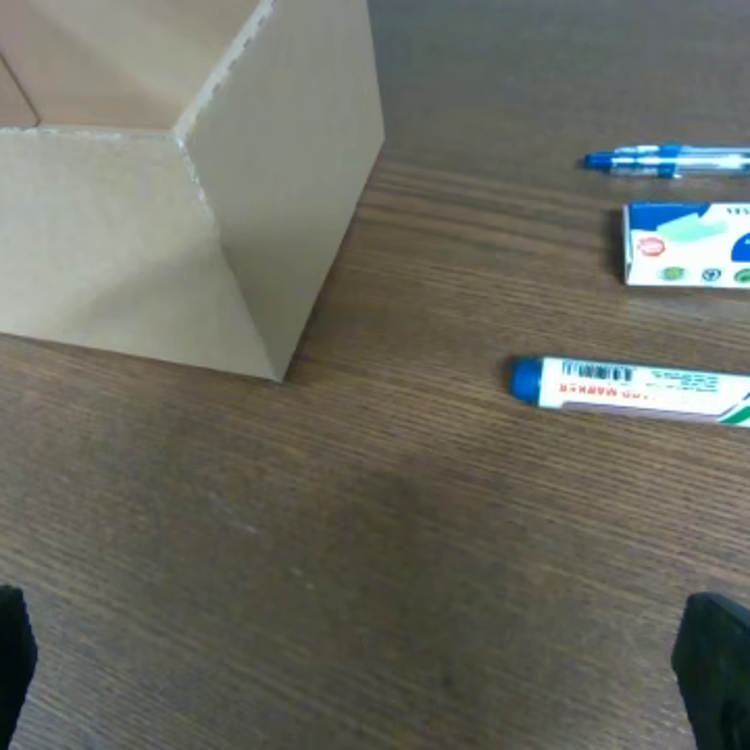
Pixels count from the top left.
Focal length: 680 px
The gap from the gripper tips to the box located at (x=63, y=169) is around 0.135 m.
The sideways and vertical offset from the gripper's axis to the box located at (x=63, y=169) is 0.074 m to the left and 0.047 m up.
